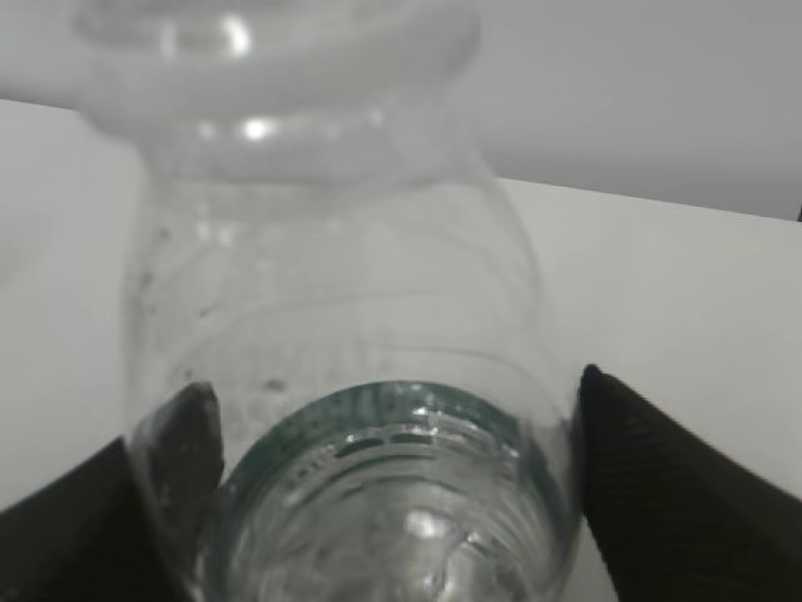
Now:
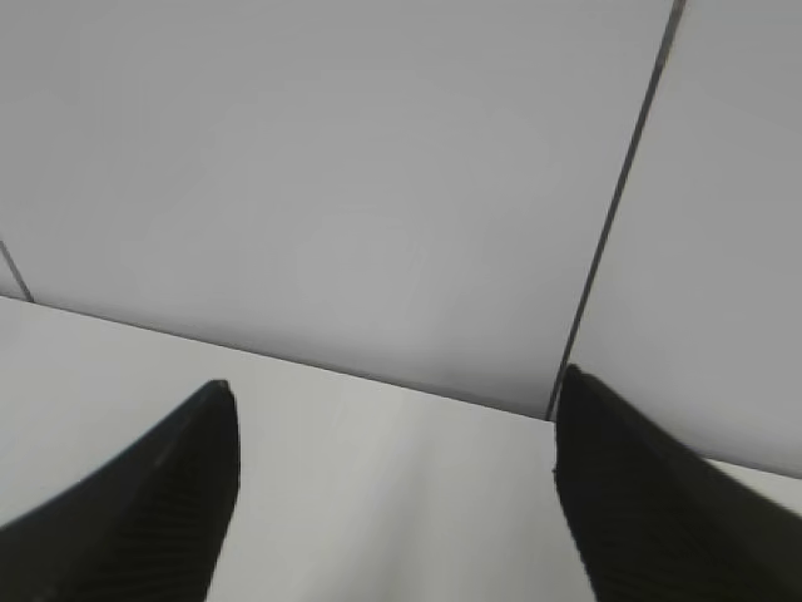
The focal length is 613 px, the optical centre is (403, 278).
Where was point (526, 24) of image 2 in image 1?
out of view
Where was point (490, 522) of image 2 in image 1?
[716, 322]
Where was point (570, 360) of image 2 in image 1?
out of view
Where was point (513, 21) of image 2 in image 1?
out of view
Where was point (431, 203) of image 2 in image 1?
out of view
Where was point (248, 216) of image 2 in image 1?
out of view
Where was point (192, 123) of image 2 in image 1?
out of view
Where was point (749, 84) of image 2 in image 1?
out of view
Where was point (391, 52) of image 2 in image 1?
out of view
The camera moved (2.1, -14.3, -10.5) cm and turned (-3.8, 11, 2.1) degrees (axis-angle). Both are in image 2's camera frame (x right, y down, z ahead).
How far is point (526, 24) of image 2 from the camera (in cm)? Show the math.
Same point in image 1: out of view, so can't triangulate
Depth by eye ≈ 26.1 cm
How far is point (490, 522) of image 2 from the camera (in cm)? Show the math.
Same point in image 1: (716, 322)
Lens distortion: small
With the camera's turn undone = (716, 322) rotated by (3.8, -11, -2.1) degrees = (579, 271)
Parallax in y = 271 - 522 = -251 px
Pixels from centre = 271 - 278 = -7 px
Depth = (focal length · move down - pixels from centre · move ahead) / parallax = (613 · (-14.3) - (-7) · (-10.5)) / (-251) = (-8765.9 - 73.5) / (-251) = -8839.4 / (-251) = 35.2 cm
